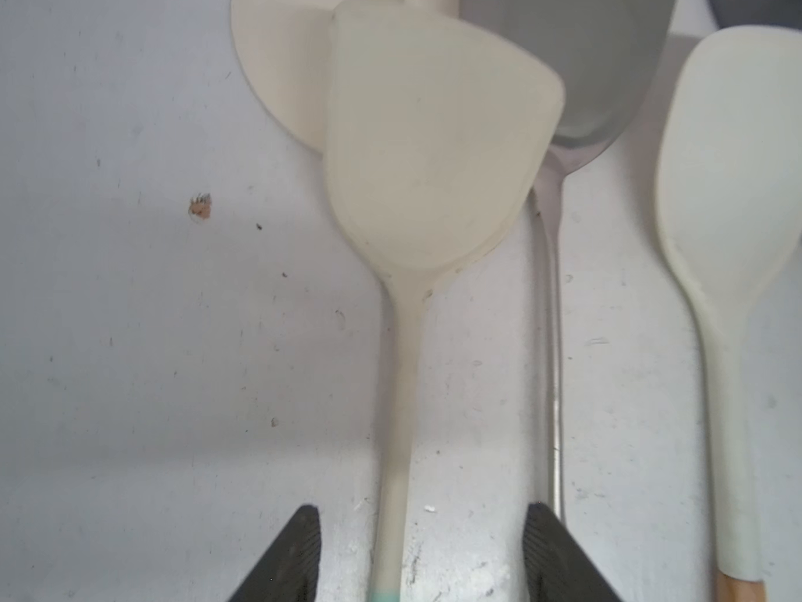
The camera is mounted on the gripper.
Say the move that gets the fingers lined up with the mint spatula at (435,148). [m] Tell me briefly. About 0.014 metres right and 0.064 metres up.
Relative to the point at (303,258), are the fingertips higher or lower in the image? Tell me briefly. In the image, the fingertips appear lower than the point at (303,258).
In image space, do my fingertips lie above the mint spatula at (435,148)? No.
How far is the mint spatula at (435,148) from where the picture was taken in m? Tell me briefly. About 0.169 metres from the camera.
